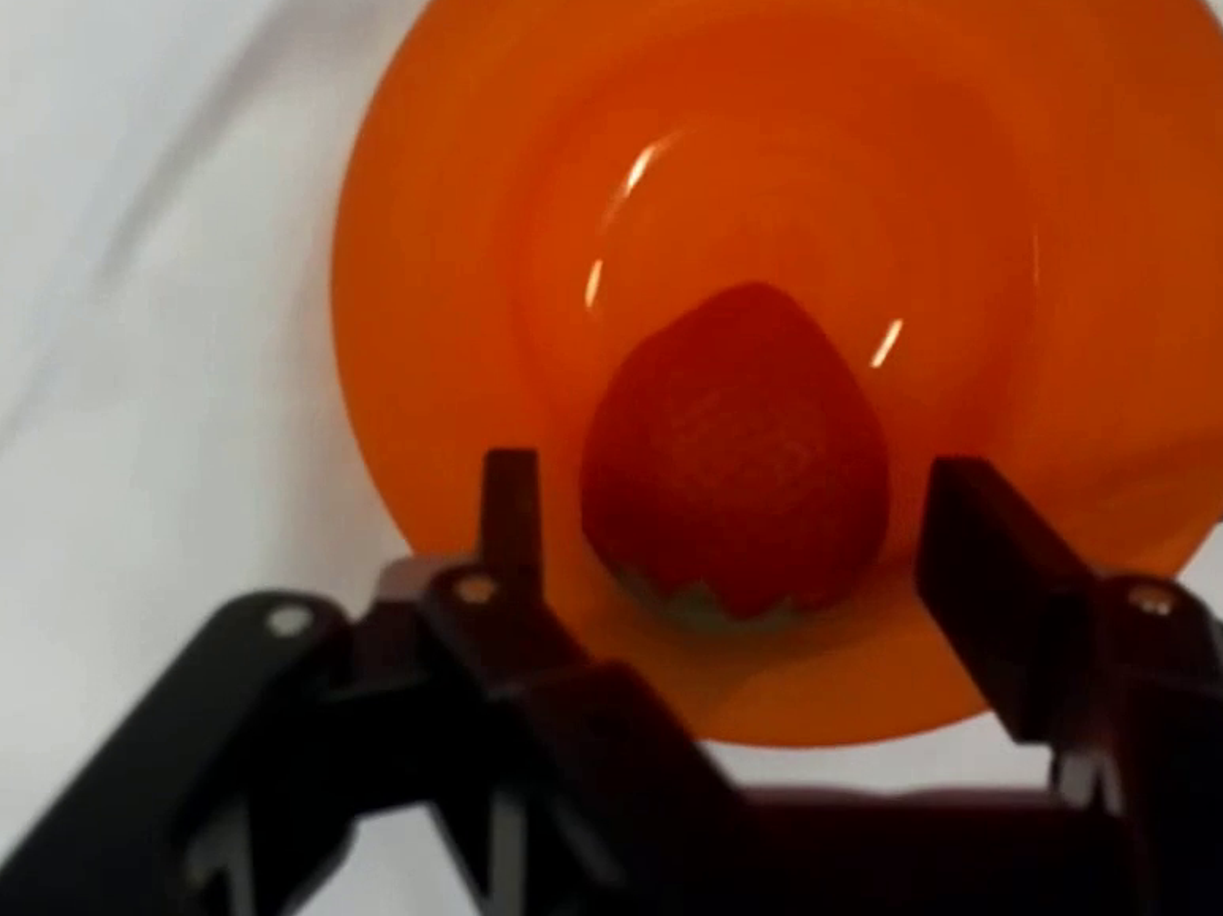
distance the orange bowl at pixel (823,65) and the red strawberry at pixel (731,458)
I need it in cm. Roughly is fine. 6 centimetres
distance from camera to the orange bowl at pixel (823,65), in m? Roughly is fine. 0.17 metres
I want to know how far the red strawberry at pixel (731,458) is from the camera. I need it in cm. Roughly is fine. 16 centimetres
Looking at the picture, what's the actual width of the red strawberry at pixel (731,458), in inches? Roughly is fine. 2 inches
